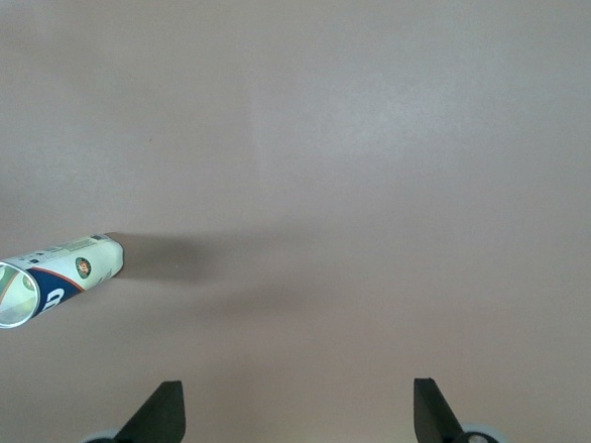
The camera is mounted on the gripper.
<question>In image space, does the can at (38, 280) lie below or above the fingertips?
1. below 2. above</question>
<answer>2</answer>
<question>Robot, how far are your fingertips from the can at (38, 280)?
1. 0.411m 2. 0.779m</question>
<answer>1</answer>
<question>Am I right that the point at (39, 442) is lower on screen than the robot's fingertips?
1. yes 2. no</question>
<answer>1</answer>
